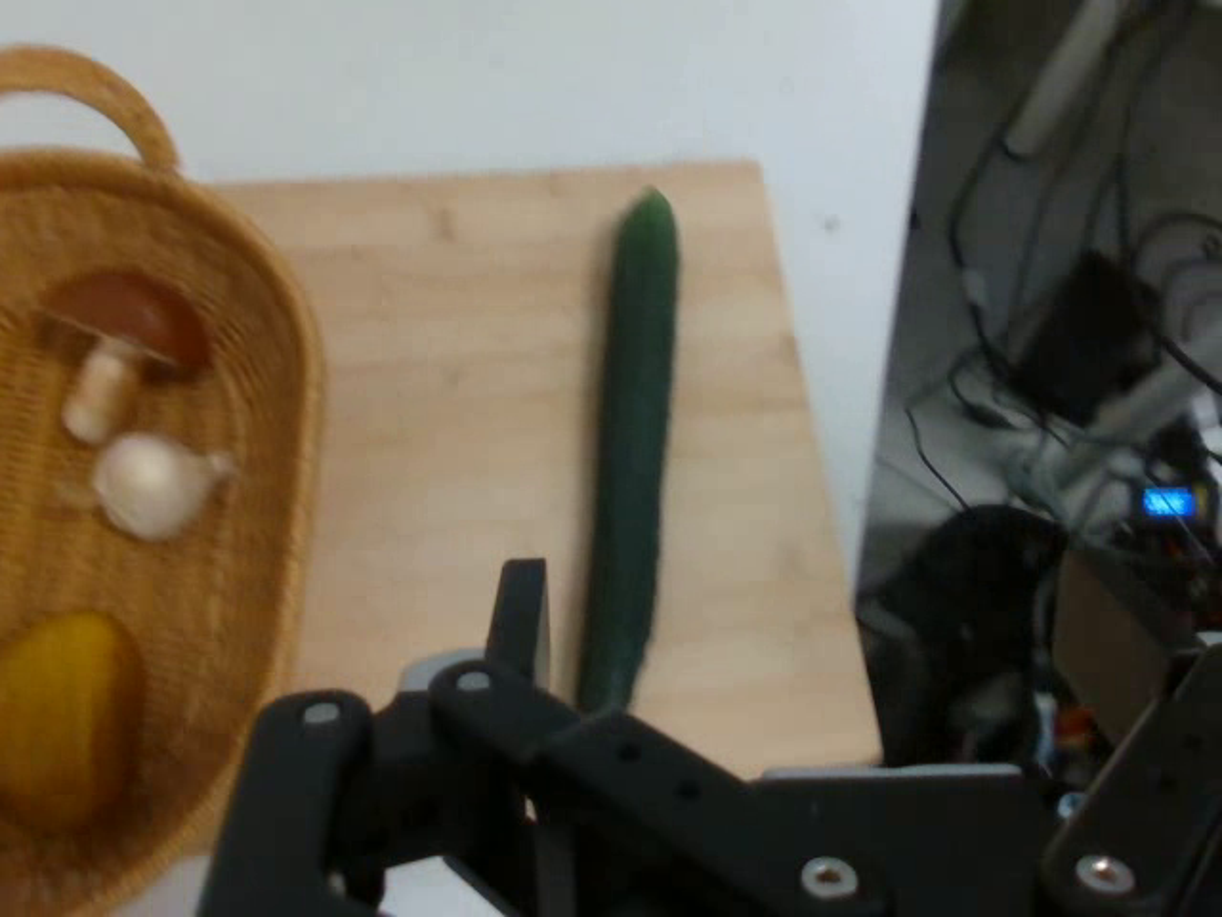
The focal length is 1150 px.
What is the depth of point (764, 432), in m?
0.620
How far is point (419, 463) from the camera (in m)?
0.590
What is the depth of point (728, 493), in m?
0.604
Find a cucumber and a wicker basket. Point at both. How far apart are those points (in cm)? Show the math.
Cucumber: pixel (638, 358), depth ~ 58.6 cm
Wicker basket: pixel (205, 600), depth ~ 54.4 cm
Gap in the image plane ~ 23.6 cm
Depth gap = 58.6 - 54.4 = 4.2 cm
Straight-line distance = sqrt(gap in the image plane**2 + depth gap**2) = sqrt(23.6**2 + 4.2**2) = 24.0 cm
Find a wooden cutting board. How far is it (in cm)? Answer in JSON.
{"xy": [455, 291], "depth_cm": 63.0}
